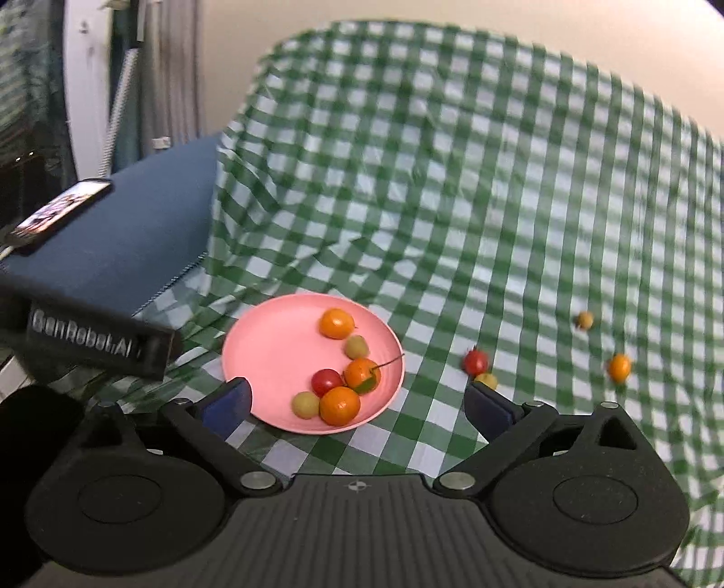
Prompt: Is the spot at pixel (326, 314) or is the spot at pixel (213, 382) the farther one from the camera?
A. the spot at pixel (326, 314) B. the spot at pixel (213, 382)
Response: A. the spot at pixel (326, 314)

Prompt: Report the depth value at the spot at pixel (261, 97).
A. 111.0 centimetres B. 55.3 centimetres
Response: B. 55.3 centimetres

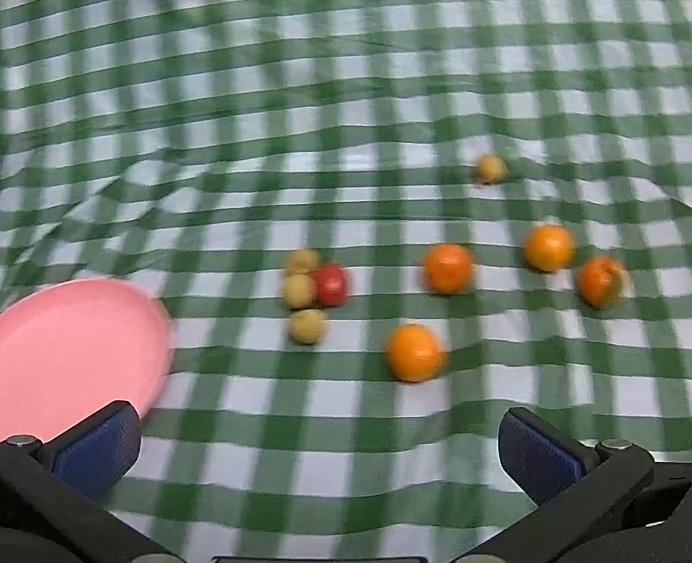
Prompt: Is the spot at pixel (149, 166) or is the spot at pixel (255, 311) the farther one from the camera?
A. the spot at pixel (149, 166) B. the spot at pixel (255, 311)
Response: A. the spot at pixel (149, 166)

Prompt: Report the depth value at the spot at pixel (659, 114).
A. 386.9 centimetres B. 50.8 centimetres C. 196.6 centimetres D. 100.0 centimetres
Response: B. 50.8 centimetres

